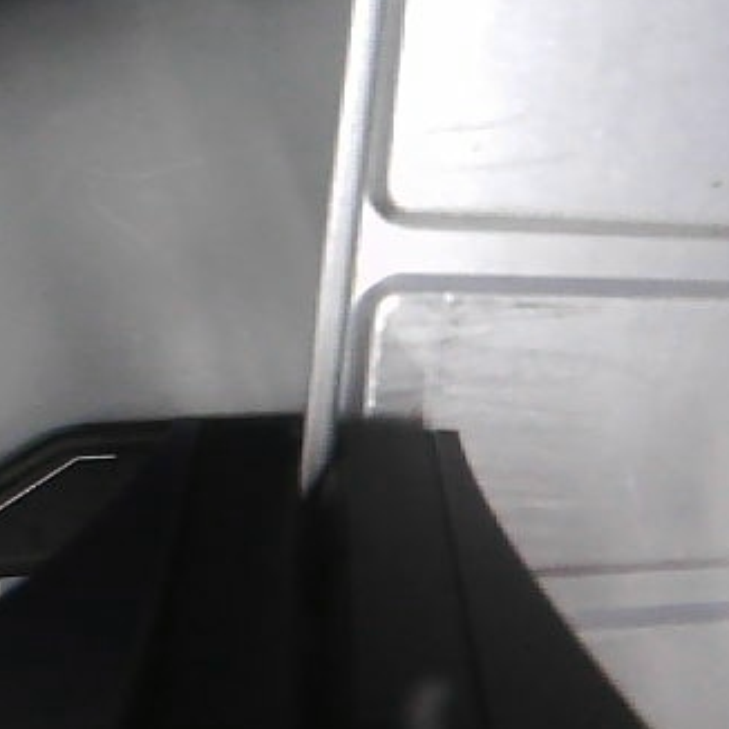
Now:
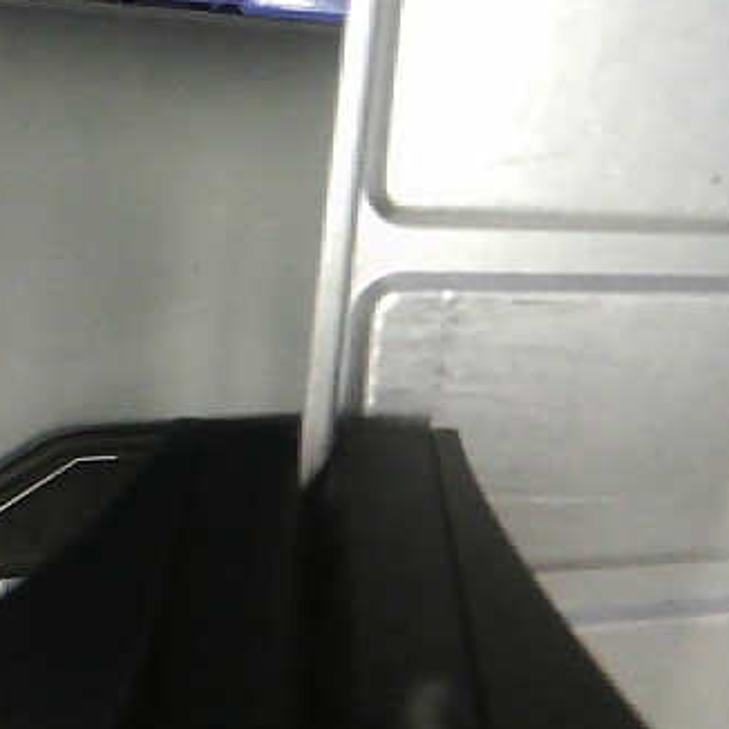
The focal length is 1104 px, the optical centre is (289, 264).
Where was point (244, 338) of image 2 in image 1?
[244, 336]
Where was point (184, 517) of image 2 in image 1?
on the gripper
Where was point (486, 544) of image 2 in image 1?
on the gripper
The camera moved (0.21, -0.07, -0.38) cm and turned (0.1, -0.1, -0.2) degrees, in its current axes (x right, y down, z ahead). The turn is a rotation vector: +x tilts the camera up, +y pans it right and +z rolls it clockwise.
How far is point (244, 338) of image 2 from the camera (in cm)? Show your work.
In image 1: (244, 336)
Lens distortion: small
With the camera's turn undone = (244, 336) rotated by (-0.1, 0.1, 0.2) degrees = (246, 338)
Shift in x = 246 - 244 = 2 px, too small to triangulate
Depth by eye: about 104.6 cm
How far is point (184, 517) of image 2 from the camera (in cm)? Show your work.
In image 1: it moves with the camera, so can't triangulate
Depth by eye: about 10.0 cm
